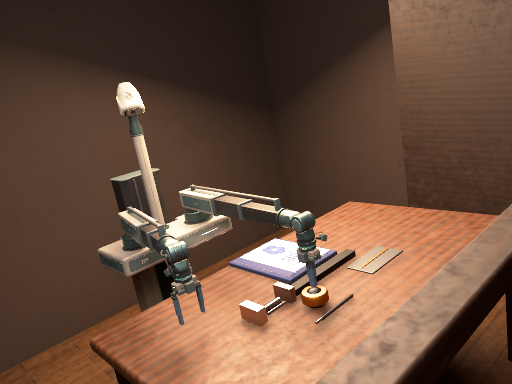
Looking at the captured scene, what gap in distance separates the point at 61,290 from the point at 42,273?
0.192 m

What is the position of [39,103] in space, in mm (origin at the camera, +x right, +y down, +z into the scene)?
(-1474, -603, 2931)

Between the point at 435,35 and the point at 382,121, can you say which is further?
the point at 382,121

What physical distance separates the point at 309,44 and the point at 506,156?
195.0cm

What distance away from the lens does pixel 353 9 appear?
3433mm

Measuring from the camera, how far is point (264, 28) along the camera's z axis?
4165 millimetres

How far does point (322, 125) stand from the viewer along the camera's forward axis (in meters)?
4.006

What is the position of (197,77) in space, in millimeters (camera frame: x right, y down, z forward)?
(-513, -1004, 3776)

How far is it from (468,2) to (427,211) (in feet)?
4.196

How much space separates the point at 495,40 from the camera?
2.473m

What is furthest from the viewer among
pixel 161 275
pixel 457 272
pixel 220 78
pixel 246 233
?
pixel 246 233

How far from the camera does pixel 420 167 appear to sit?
3042 mm

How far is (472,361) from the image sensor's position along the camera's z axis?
219.1 centimetres

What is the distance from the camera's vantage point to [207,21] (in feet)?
12.499

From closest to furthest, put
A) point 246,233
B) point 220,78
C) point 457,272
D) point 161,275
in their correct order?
point 457,272
point 161,275
point 220,78
point 246,233

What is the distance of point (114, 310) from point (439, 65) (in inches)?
115.82

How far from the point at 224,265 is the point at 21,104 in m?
2.090

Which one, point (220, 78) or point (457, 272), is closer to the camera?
point (457, 272)

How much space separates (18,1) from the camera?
110.56 inches

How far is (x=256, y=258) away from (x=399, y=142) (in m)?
2.011

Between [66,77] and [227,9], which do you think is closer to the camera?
[66,77]

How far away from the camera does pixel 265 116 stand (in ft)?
14.283

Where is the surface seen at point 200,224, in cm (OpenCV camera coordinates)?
(-26.9, 15.7, 208.6)
